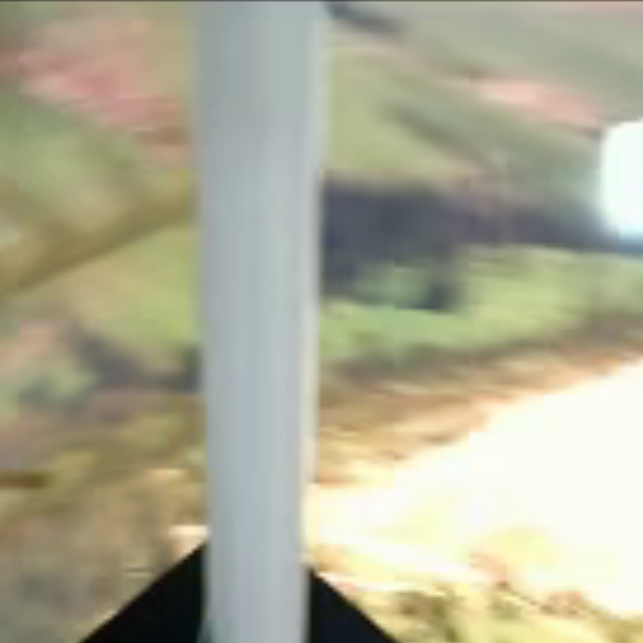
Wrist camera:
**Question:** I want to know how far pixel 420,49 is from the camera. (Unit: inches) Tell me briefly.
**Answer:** I'd say 19.6 inches.

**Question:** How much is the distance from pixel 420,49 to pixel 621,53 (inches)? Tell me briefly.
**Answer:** Around 3.2 inches, point to point.

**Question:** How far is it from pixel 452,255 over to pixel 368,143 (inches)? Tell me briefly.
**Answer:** Close to 2.4 inches.

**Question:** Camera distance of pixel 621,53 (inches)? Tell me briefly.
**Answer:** Around 19.0 inches.

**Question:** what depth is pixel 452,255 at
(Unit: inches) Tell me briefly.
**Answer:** About 18.9 inches from the camera.

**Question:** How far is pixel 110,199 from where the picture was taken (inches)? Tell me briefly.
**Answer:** Roughly 19.9 inches.

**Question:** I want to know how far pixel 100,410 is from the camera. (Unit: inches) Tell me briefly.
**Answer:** About 19.3 inches.

